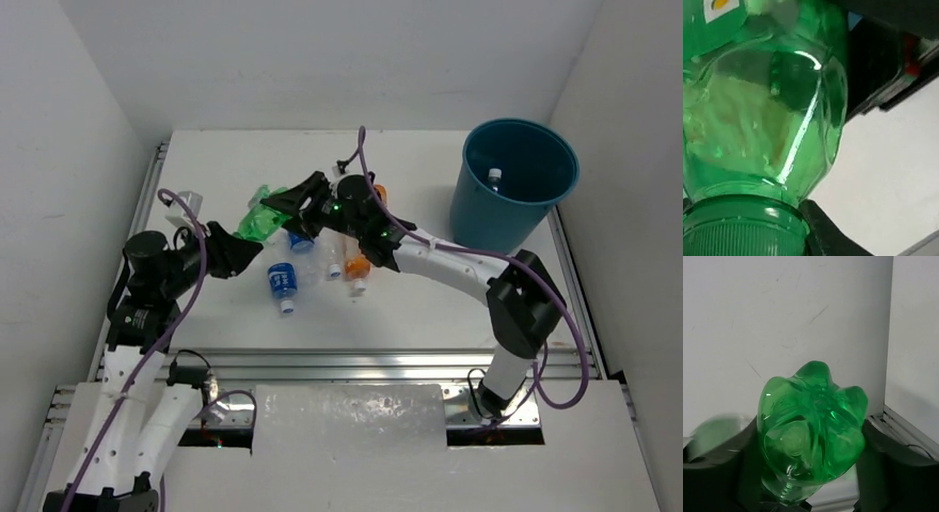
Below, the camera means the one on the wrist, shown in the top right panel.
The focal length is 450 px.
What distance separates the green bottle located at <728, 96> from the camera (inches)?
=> 5.2 in
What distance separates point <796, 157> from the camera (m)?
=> 0.128 m
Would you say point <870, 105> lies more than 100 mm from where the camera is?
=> yes
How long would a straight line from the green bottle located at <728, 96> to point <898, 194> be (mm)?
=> 532 mm
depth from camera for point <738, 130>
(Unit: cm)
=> 12.6 cm
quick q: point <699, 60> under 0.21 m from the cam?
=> yes
